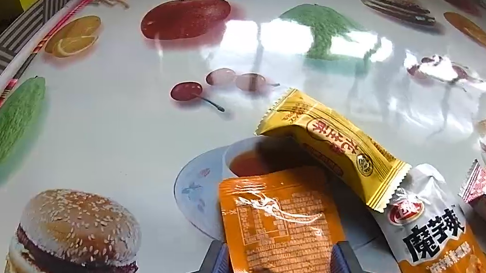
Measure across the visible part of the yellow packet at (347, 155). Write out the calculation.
Real span ≈ 7.8 cm
Opposite edges: (272, 107), (396, 187)
Apparent span = sqrt((396 - 272)^2 + (187 - 107)^2) = 148 px
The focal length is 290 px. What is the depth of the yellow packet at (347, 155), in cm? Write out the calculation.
Distance = focal length * real span / apparent span = 290 * 7.8 / 148 = 15.3 cm
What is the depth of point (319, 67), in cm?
19.6
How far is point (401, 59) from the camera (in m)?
0.211
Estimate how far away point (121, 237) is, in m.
0.127
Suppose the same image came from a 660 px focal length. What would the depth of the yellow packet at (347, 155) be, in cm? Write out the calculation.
Distance = focal length * real span / apparent span = 660 * 7.8 / 148 = 34.8 cm
